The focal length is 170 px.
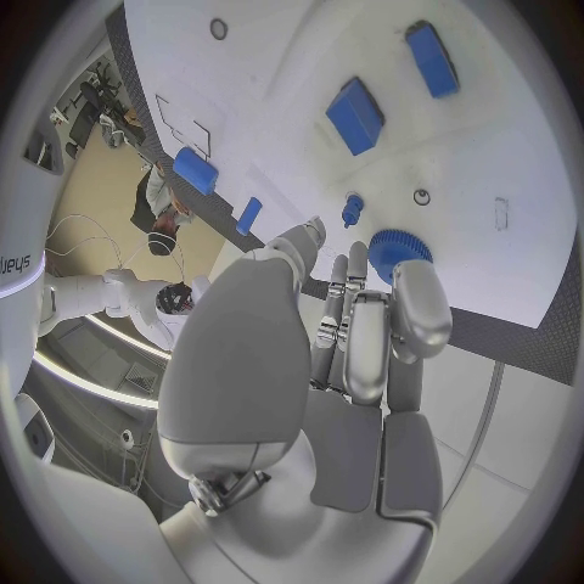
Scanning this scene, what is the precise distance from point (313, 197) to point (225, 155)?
0.108m

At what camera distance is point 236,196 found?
232 mm

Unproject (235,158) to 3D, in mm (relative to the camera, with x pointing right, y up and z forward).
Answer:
(-63, 115, 149)

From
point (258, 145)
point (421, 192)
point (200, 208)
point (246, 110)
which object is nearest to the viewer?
point (421, 192)

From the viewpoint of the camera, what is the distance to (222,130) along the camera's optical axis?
0.383 ft

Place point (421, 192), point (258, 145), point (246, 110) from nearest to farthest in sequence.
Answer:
point (421, 192), point (246, 110), point (258, 145)

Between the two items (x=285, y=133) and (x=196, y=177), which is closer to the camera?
(x=285, y=133)

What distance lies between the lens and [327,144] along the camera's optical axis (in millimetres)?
85

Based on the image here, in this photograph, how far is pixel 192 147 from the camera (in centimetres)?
15.7

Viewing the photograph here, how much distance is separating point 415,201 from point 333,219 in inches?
3.40

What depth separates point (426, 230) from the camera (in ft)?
0.307

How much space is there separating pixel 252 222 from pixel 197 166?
0.349 ft

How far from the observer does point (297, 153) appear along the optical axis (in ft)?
0.342

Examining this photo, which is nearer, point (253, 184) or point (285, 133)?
point (285, 133)

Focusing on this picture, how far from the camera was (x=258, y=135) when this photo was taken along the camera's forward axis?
0.349 ft

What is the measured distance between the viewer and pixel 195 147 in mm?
156

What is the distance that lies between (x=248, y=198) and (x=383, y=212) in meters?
0.159

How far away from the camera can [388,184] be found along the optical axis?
86 millimetres

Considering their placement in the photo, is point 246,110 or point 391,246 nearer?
point 246,110

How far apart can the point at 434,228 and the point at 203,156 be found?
0.828 feet

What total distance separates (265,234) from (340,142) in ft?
0.658

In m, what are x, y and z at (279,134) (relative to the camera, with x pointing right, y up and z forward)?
(-0.011, 0.089, 0.096)

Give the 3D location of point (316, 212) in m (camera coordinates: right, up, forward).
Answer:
(0.021, 0.063, 0.155)
